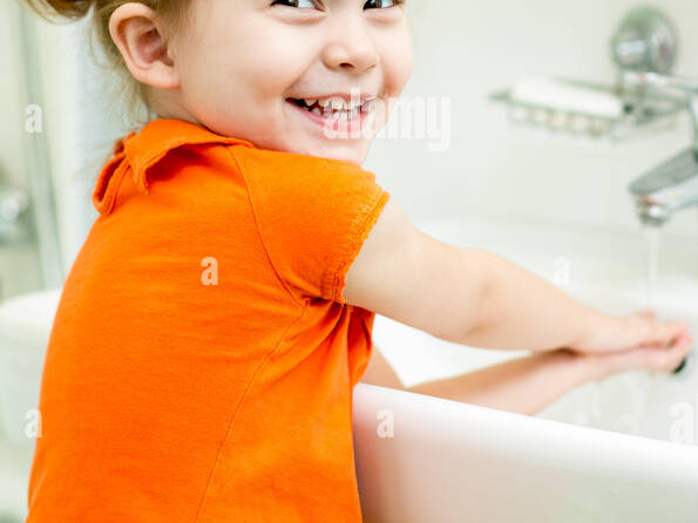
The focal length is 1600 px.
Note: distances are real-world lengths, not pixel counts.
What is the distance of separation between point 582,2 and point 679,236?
0.20 m

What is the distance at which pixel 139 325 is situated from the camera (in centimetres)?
79

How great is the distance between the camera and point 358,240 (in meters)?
0.77

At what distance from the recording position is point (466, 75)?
1324 mm

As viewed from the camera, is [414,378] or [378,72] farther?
[414,378]

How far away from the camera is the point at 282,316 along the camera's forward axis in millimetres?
784

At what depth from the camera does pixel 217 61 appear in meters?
0.81

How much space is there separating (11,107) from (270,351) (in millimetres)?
889

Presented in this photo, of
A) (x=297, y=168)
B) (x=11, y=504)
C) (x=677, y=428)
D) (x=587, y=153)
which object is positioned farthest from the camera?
(x=11, y=504)

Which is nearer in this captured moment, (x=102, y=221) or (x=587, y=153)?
(x=102, y=221)

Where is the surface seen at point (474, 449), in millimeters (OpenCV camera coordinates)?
(59, 88, 755)

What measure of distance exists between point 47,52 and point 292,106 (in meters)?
0.53

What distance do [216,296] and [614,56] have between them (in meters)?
0.51

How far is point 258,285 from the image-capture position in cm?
78

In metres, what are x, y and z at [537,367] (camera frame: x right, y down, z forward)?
(0.11, 0.06, 0.94)

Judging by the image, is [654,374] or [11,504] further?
[11,504]

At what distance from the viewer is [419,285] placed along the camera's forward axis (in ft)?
2.64

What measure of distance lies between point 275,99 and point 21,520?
2.66 ft

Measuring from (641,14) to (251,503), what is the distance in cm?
58

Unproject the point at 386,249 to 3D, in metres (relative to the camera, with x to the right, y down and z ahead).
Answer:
(0.02, -0.01, 0.79)

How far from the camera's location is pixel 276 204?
2.54 ft

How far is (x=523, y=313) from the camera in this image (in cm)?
88

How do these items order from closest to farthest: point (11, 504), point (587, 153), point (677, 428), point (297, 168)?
point (297, 168) < point (677, 428) < point (587, 153) < point (11, 504)
